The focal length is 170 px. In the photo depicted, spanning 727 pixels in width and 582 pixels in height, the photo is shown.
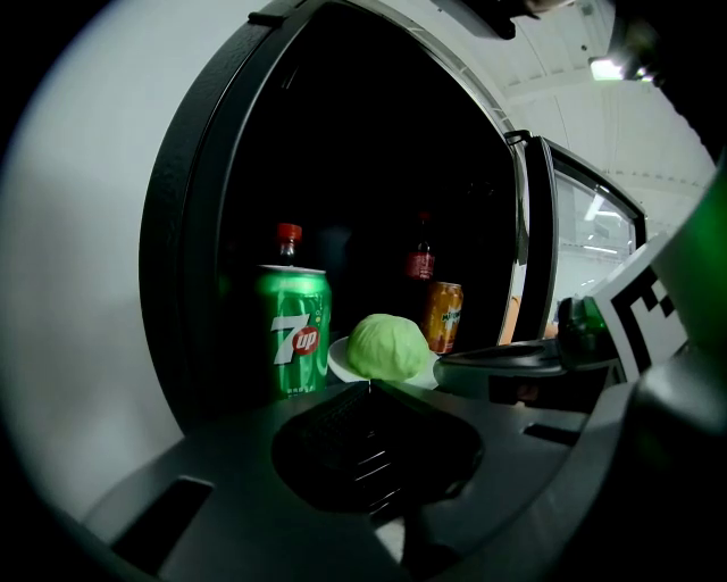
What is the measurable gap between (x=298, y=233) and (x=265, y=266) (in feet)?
0.287

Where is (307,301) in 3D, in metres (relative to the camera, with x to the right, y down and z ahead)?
(-0.037, 0.006, 0.107)

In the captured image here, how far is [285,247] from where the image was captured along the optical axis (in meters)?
0.169

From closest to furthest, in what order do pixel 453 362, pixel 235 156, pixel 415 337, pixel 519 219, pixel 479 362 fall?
pixel 235 156 → pixel 479 362 → pixel 453 362 → pixel 415 337 → pixel 519 219

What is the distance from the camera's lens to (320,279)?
118 mm

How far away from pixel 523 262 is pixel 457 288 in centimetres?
12.9

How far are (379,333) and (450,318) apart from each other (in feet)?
0.458

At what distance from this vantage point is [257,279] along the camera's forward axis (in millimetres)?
99

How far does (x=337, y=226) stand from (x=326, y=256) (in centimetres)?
5.9

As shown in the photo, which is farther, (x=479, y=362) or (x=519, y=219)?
(x=519, y=219)

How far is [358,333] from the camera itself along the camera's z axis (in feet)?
0.556

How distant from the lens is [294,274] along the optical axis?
0.343 feet

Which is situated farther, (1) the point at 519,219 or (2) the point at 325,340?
(1) the point at 519,219

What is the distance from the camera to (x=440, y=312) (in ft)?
0.798

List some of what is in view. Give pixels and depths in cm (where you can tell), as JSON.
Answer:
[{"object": "fridge", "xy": [193, 227]}, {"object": "green can", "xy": [292, 330], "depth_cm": 10.3}]

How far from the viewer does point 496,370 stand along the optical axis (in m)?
0.091

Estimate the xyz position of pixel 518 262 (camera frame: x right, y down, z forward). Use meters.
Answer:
(0.253, -0.050, 0.226)

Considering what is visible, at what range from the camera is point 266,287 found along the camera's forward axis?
0.320 feet
